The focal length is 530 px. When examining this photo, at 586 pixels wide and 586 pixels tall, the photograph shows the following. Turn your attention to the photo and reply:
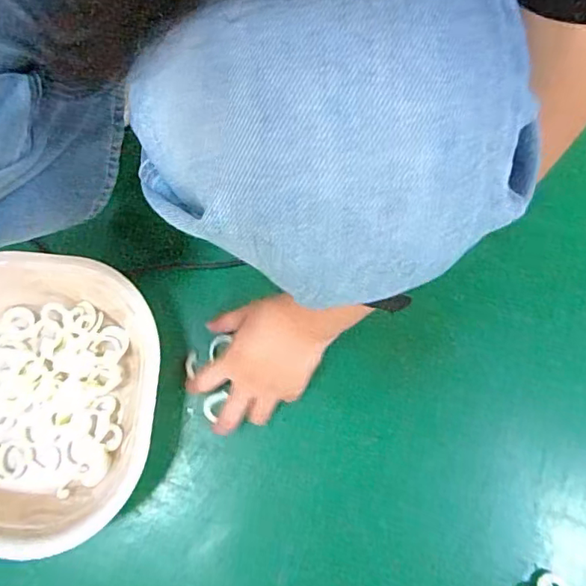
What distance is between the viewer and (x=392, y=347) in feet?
1.91

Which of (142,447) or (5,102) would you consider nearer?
(5,102)

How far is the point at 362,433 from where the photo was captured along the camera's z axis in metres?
0.57

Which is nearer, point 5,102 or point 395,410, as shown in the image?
point 5,102

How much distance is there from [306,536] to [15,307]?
0.36m

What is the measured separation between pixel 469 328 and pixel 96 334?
0.38 m

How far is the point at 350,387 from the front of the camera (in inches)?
22.64

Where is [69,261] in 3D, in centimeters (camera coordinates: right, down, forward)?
(-21.5, -3.1, 48.9)

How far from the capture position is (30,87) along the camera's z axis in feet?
0.91

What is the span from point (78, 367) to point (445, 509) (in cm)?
36.9

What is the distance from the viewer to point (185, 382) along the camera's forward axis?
21.59 inches

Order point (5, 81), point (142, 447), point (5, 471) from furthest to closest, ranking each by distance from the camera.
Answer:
point (5, 471), point (142, 447), point (5, 81)

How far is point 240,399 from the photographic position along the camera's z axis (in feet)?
1.66

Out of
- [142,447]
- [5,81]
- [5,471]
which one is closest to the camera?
[5,81]

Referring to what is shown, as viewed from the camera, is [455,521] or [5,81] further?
[455,521]

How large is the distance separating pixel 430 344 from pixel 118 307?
0.32 metres

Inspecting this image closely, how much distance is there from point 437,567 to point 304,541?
116 millimetres

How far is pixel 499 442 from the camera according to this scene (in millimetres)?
567

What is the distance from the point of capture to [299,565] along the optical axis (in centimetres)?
53.0

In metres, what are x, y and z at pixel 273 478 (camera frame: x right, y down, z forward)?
(-0.024, 0.170, 0.546)

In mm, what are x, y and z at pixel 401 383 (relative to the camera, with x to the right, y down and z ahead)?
(104, 84, 577)

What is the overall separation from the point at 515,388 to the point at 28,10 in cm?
54.4

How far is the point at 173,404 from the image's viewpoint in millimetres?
548
